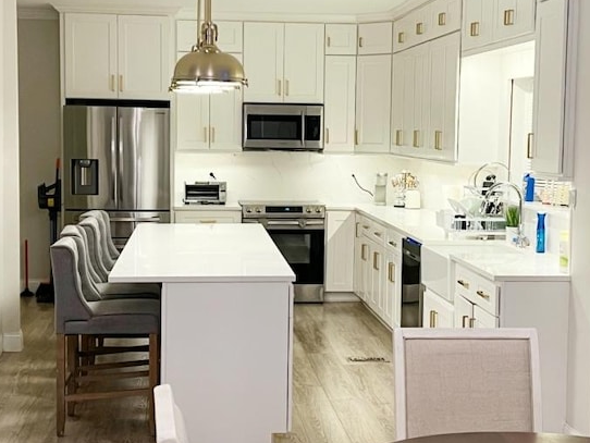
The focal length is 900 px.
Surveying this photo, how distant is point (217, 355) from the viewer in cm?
429

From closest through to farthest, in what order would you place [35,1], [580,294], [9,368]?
[580,294], [9,368], [35,1]

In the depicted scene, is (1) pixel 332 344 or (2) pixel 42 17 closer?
(1) pixel 332 344

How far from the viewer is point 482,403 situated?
2.71 m

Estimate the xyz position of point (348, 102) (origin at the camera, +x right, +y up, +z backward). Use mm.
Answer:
(500, 1100, -8318)

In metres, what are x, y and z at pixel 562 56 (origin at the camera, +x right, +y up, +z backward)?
(1.27, 0.79, -4.26)

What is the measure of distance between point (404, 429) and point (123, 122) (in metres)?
5.62

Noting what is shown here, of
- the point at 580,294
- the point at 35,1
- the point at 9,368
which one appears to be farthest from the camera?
the point at 35,1

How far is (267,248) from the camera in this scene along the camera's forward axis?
5345mm

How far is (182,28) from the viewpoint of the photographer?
26.4 feet

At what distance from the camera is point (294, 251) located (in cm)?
813

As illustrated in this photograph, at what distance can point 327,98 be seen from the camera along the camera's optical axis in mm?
8297

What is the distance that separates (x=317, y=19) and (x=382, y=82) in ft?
2.74

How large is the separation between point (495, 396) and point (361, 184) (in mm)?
6098

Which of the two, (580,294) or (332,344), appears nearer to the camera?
(580,294)

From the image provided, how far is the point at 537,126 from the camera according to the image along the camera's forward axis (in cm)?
457

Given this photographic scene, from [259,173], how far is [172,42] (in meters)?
1.50

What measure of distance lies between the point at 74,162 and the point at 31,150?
875 millimetres

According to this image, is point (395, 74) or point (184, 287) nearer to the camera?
point (184, 287)

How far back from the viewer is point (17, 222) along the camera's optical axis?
21.0ft

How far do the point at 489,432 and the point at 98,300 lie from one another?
9.44 feet

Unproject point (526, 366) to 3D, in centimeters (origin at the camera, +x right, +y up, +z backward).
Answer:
(70, -44, -272)

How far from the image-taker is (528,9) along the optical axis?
15.7ft
